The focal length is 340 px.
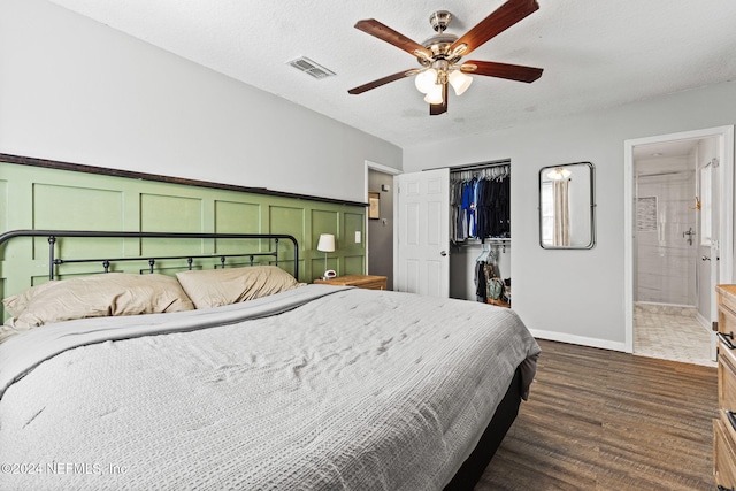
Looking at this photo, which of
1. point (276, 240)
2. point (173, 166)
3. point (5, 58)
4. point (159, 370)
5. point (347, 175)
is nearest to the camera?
point (159, 370)

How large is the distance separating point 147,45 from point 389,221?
3629mm

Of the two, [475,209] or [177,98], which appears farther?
[475,209]

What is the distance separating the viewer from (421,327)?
1.70 m

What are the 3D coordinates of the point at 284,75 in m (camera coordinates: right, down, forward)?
(-0.71, -1.44, 2.88)

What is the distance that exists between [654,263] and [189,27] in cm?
723

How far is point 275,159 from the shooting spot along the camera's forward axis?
10.8 ft

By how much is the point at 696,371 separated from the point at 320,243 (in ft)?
11.8

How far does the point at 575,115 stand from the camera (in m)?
3.81

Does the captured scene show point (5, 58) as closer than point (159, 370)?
No

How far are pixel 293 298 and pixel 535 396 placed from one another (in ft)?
6.28

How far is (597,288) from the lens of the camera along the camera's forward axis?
3691 millimetres

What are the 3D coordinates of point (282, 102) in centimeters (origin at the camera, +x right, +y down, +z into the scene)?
(-84, -141, 335)

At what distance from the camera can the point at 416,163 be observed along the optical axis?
5.06 meters

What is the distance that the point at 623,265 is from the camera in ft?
11.6

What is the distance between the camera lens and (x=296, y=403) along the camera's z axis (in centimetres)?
90

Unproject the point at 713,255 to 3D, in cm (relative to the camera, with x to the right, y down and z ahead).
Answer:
(351, 11, 345)

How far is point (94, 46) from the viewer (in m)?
2.16

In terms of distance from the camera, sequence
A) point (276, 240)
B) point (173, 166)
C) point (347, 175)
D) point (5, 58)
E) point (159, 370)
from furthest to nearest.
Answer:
point (347, 175)
point (276, 240)
point (173, 166)
point (5, 58)
point (159, 370)

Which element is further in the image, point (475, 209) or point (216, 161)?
point (475, 209)

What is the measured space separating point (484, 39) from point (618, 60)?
5.03ft

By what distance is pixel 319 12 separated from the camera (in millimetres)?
2068

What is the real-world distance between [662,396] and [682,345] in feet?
5.46
